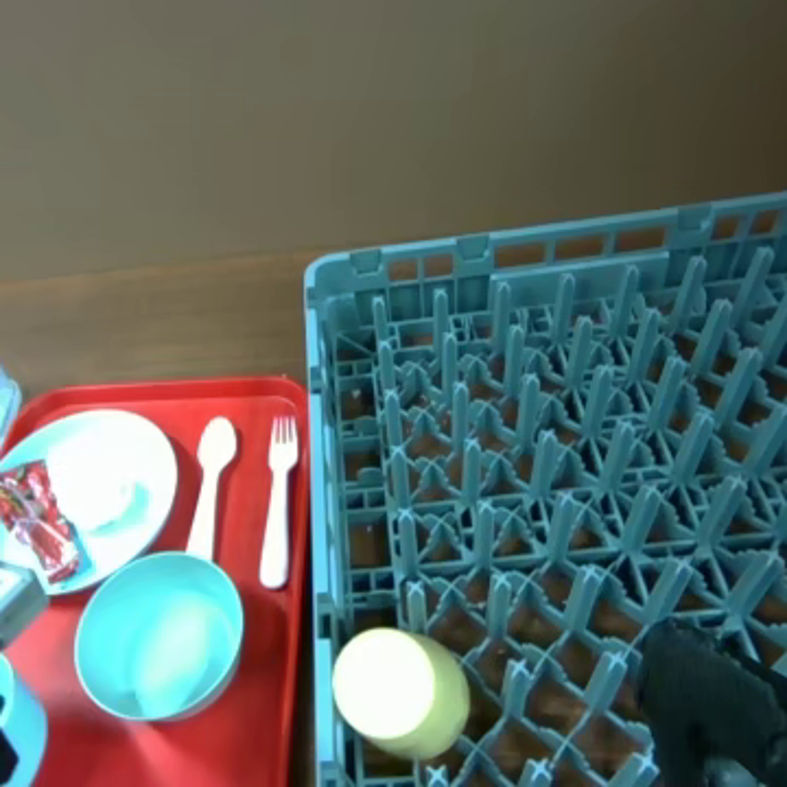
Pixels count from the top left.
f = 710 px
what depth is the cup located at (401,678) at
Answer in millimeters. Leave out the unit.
382
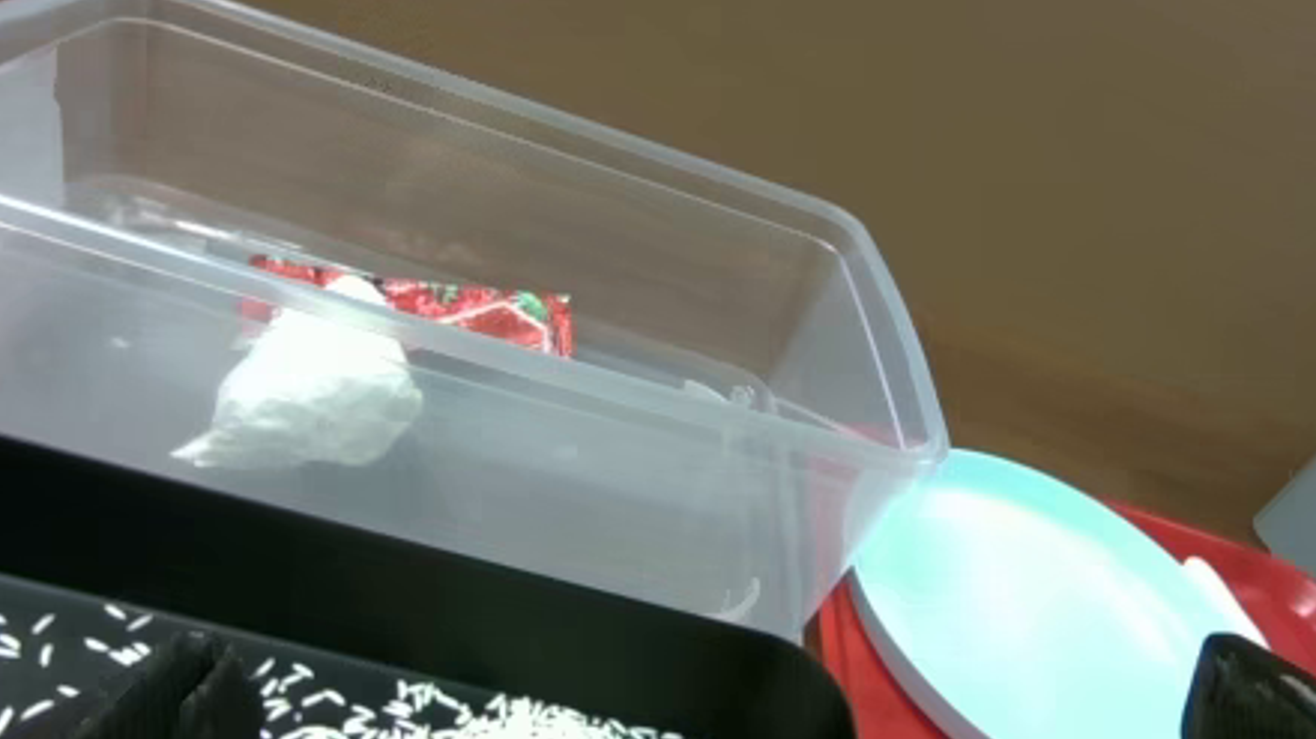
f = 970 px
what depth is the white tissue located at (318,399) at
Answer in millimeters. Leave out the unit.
257
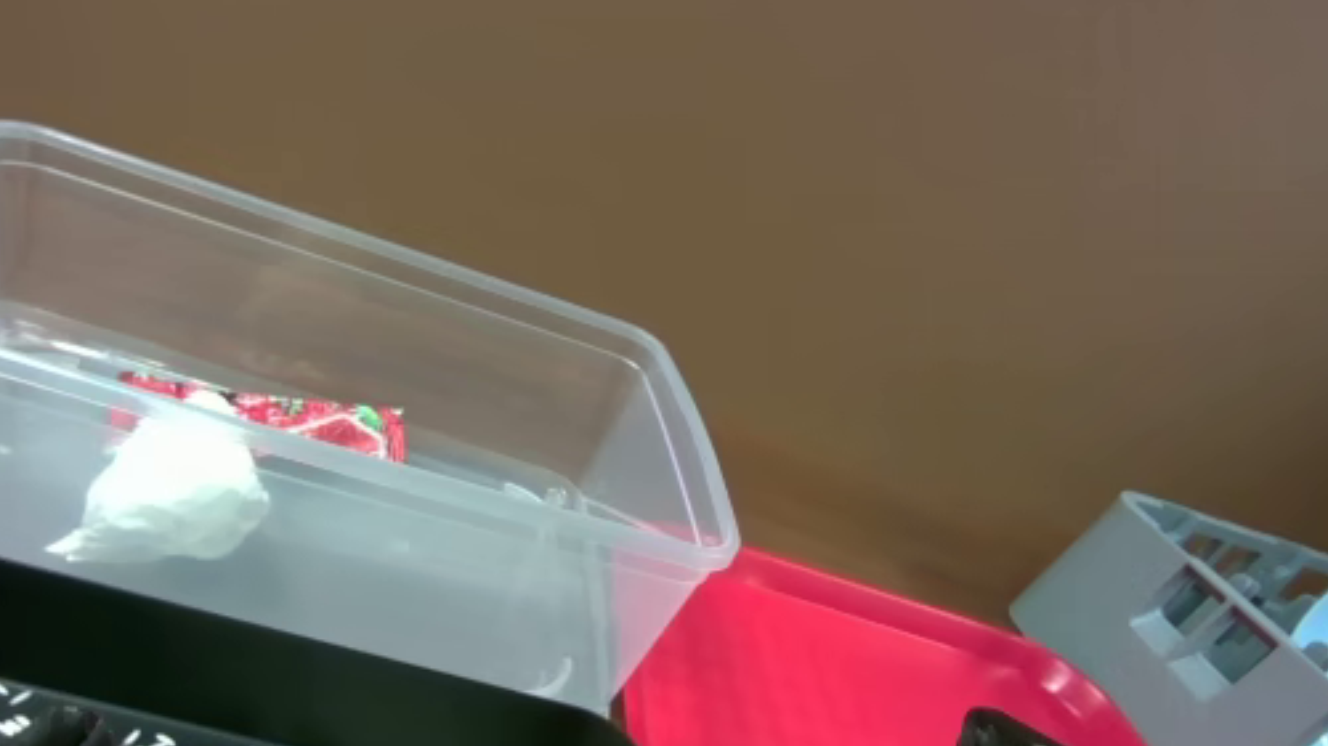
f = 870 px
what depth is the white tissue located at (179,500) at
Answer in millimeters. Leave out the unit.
257
